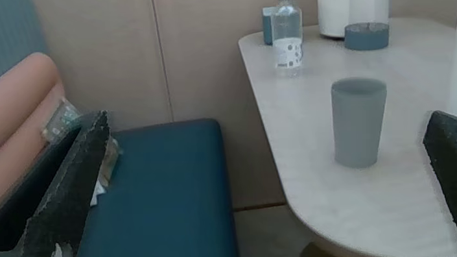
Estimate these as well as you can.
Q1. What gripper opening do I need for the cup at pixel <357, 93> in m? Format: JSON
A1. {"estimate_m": 0.066}

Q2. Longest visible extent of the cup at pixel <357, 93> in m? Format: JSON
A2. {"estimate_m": 0.130}

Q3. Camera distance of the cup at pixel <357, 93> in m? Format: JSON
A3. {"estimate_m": 0.610}

